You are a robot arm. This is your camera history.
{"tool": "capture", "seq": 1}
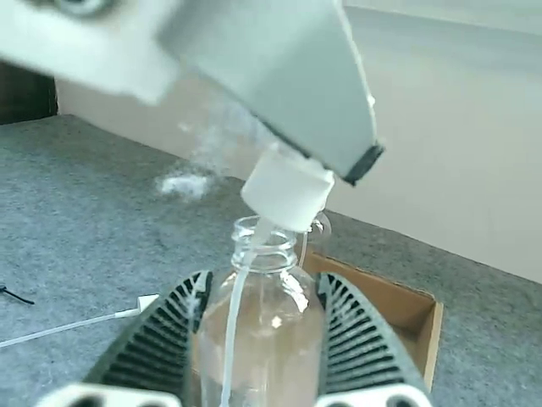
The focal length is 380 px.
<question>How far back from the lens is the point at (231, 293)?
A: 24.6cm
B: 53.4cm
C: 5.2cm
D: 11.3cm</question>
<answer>D</answer>
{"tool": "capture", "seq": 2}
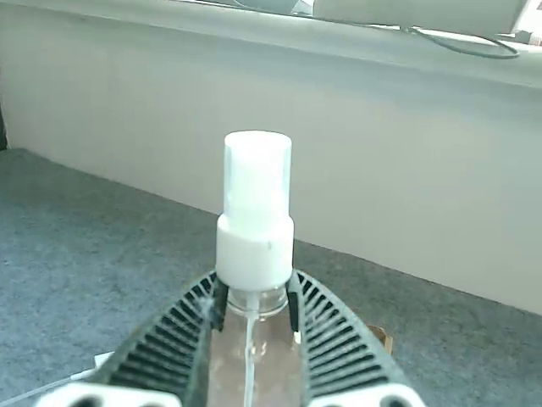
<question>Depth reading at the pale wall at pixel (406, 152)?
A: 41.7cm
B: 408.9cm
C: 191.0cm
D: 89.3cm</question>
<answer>A</answer>
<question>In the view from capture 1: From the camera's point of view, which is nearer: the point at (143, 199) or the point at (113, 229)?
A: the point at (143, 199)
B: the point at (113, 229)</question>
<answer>B</answer>
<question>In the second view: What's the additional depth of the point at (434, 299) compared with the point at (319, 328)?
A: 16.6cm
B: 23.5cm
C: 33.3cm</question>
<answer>C</answer>
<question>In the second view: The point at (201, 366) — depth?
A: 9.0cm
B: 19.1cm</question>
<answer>A</answer>
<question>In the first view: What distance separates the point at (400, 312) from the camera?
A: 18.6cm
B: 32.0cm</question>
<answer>B</answer>
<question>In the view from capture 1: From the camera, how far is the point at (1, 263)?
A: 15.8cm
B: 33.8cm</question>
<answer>B</answer>
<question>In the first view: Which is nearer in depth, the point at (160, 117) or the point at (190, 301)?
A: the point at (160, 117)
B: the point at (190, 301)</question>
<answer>B</answer>
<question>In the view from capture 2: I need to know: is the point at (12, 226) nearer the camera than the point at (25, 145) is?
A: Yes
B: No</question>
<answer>A</answer>
